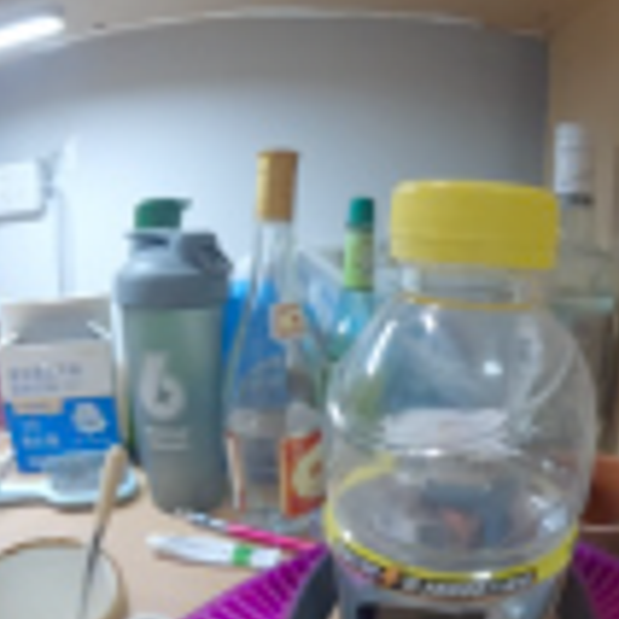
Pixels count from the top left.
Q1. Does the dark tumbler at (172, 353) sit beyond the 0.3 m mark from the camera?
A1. Yes.

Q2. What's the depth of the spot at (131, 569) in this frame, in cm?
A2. 32.0 cm.

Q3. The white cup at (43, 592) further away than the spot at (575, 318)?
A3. No.

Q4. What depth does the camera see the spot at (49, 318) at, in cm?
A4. 45.1 cm.

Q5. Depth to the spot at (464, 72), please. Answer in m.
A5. 0.603 m.

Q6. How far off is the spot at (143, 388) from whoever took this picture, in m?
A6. 0.378 m.

